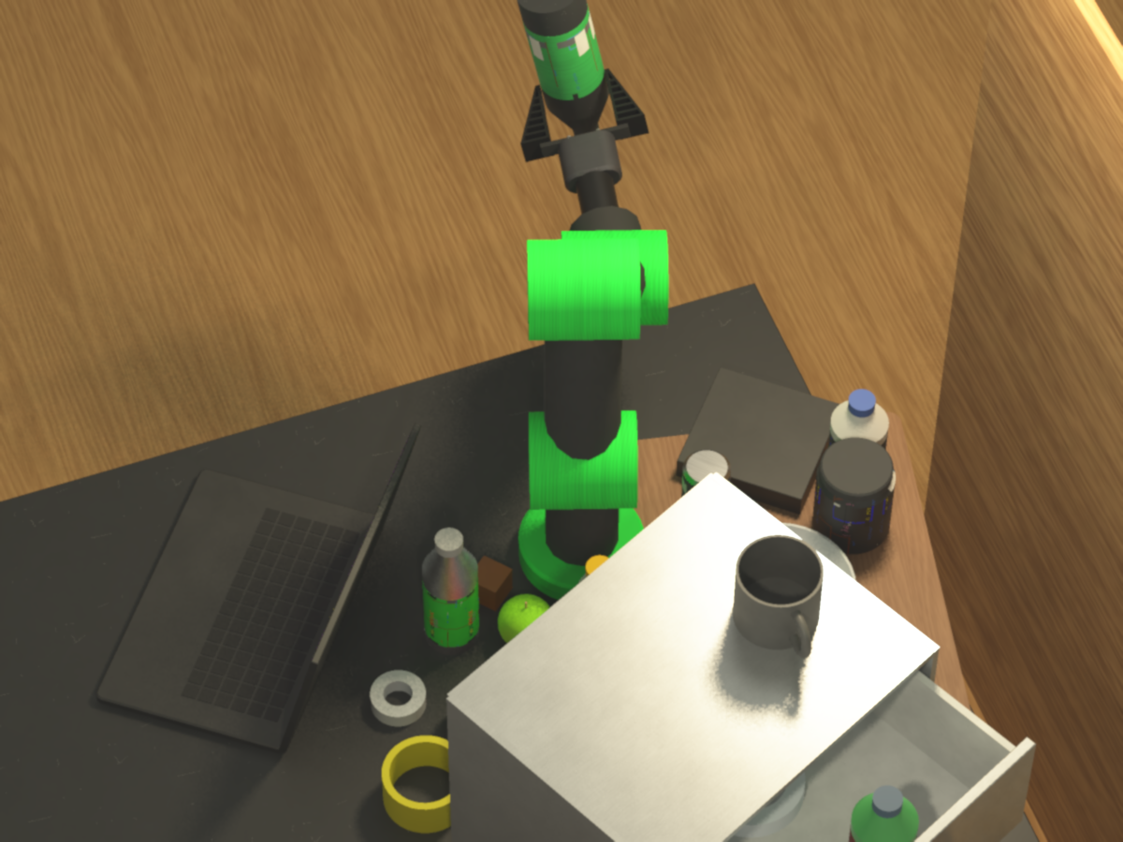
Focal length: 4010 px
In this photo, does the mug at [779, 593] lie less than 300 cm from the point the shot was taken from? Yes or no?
no
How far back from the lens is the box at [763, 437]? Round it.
454 cm
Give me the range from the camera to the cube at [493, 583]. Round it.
441 cm
